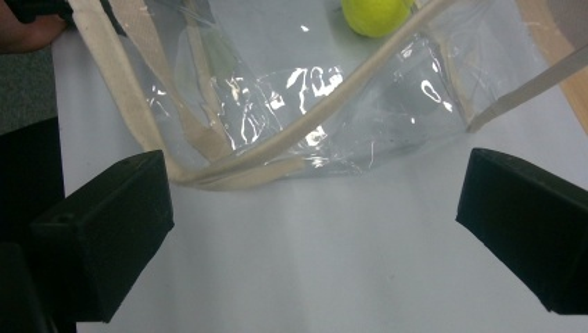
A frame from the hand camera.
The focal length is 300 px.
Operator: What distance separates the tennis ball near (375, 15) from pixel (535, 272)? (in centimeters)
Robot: 26.5 centimeters
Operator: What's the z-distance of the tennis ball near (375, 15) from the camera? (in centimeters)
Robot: 27.7 centimeters
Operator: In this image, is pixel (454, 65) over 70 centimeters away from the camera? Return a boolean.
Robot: False
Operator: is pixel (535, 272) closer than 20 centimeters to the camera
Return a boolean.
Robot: True
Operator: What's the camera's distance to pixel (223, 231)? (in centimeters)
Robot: 25.6 centimeters
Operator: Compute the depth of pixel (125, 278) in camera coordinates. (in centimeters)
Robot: 6.7 centimeters
